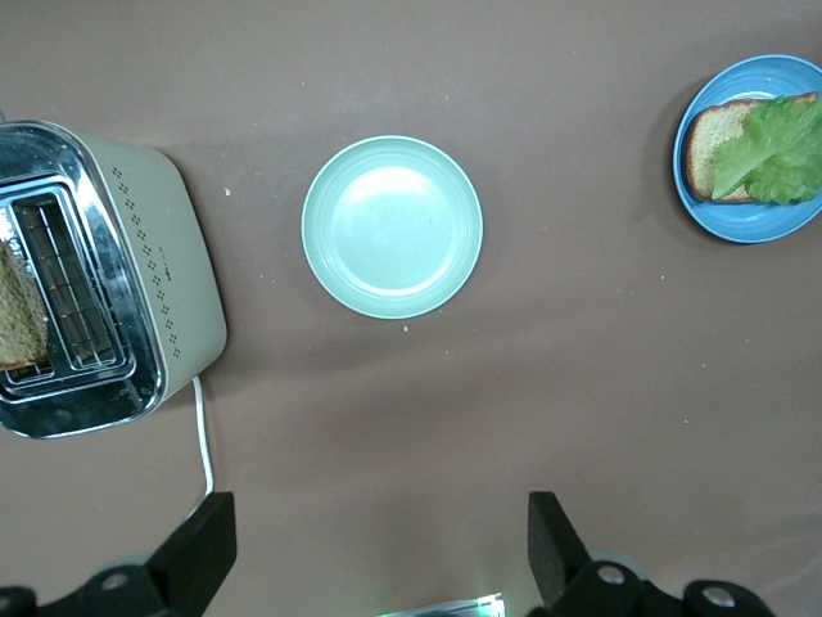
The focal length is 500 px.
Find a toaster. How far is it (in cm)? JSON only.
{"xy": [98, 221], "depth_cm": 38.2}
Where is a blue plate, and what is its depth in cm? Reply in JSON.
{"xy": [763, 76], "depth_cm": 54.9}
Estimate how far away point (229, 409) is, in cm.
60.7
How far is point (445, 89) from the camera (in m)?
0.542
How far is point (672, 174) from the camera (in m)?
0.572
